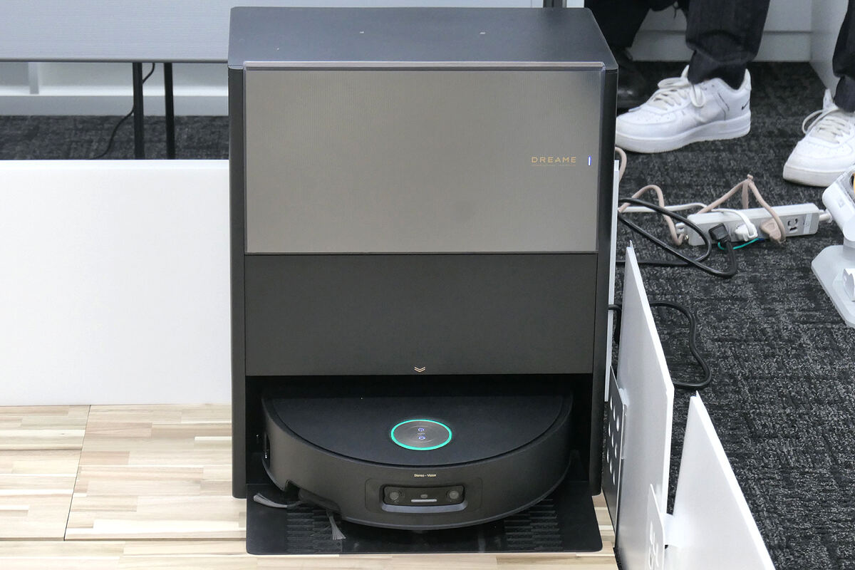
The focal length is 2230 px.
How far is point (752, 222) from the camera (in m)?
3.443
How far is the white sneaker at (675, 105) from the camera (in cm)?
391.5
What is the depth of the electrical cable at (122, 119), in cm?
378.2
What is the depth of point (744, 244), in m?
3.413
